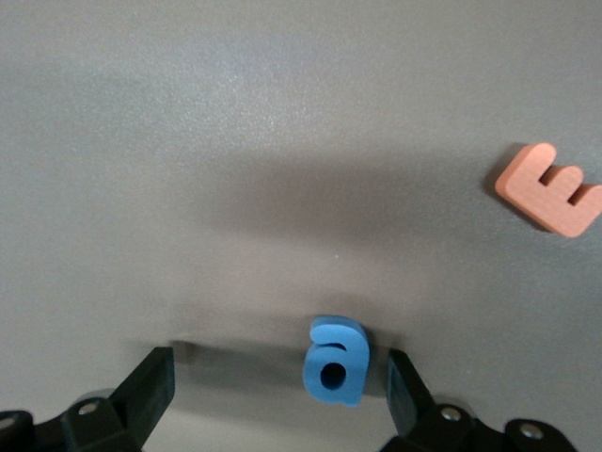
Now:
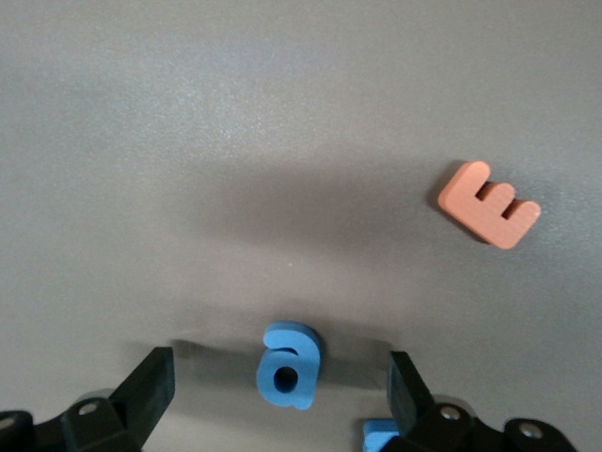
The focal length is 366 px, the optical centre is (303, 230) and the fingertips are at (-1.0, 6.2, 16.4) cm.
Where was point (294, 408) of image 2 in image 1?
[342, 405]
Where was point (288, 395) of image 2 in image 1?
[335, 393]
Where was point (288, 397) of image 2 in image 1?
[335, 394]
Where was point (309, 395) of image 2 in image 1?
[358, 392]
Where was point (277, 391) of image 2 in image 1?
[325, 388]
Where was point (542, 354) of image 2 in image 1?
out of view
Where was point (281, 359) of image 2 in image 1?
[329, 355]
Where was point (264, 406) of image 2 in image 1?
[304, 404]
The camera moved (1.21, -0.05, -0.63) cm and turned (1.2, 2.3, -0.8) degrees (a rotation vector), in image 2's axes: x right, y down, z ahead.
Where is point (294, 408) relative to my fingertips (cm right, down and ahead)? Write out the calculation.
Match in image 1: (342, 405)
Lens distortion: small
Without the rotation = (342, 405) rotated by (-1.2, -2.3, 0.8) degrees = (325, 414)
Parallax in x = 325 − 294 = 31 px
Pixels from centre = 325 − 303 = 22 px
Depth = (focal length × move right − pixels from centre × move ahead) / parallax = (366 × 1.21 − 22 × (-0.63)) / 31 = (442.86 − (-13.86)) / 31 = 456.72 / 31 = 14.7 cm
Right of the camera = (x − centre x) × depth / focal length = (294 − 303) × 14.7 / 366 = -0.4 cm
Down from the camera = (y − centre y) × depth / focal length = (408 − 230) × 14.7 / 366 = 7.1 cm
Offset = (right, down, depth) − fingertips = (-0.4, 7.1, 14.7) − (-1.0, 6.2, 16.4) = (0.6, 0.9, -1.7) cm
Between the fingers? yes
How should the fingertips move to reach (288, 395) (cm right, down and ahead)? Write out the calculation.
Match in image 1: (335, 393)
Lens distortion: small
Without the rotation = (335, 393) rotated by (-1.2, -2.3, 0.8) degrees = (318, 402)
Parallax in x = 318 − 288 = 30 px
Pixels from centre = 318 − 303 = 15 px
Depth = (focal length × move right − pixels from centre × move ahead) / parallax = (366 × 1.21 − 15 × (-0.63)) / 30 = (442.86 − (-9.45)) / 30 = 452.31 / 30 = 15.1 cm
Right of the camera = (x − centre x) × depth / focal length = (288 − 303) × 15.1 / 366 = -0.6 cm
Down from the camera = (y − centre y) × depth / focal length = (395 − 230) × 15.1 / 366 = 6.8 cm
Offset = (right, down, depth) − fingertips = (-0.6, 6.8, 15.1) − (-1.0, 6.2, 16.4) = (0.4, 0.6, -1.3) cm
Between the fingers? yes
